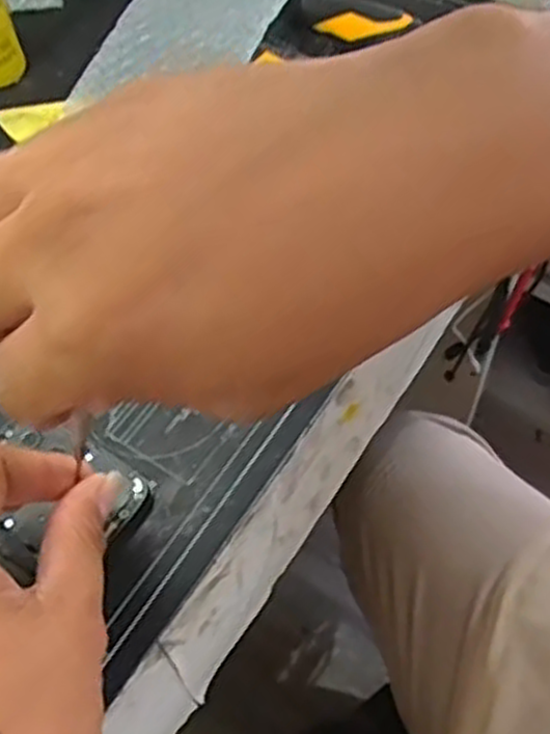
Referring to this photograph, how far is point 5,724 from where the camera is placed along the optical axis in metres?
0.215

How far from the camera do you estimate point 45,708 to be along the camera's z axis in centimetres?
22.3

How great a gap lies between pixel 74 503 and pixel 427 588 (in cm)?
33.4

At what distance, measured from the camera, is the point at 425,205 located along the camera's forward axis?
16.7cm

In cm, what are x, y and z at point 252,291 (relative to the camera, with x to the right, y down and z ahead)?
(-0.5, -1.6, 16.5)

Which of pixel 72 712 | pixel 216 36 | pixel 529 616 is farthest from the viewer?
pixel 529 616

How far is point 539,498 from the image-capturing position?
59.0 cm

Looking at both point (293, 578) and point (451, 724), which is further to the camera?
point (293, 578)

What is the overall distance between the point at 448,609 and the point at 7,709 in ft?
1.213

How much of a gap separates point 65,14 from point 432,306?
1.338 feet

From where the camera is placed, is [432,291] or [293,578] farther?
[293,578]

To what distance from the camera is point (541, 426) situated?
1.170 m

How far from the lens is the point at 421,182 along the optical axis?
0.166 metres

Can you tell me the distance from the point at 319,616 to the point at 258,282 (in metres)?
0.957

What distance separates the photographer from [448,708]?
0.512 meters

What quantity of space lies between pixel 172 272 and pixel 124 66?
0.317 m

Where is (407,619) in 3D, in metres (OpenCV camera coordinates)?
(0.091, 0.173, 0.551)

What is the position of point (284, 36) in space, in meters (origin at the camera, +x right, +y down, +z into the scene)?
(0.006, -0.192, 0.461)

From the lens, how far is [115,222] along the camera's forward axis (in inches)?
6.55

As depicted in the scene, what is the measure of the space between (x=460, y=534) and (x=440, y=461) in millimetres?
64

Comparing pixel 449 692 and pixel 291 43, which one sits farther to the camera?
pixel 449 692

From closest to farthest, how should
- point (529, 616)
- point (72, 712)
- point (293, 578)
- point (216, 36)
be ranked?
1. point (72, 712)
2. point (216, 36)
3. point (529, 616)
4. point (293, 578)

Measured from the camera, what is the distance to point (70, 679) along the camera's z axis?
23.3cm
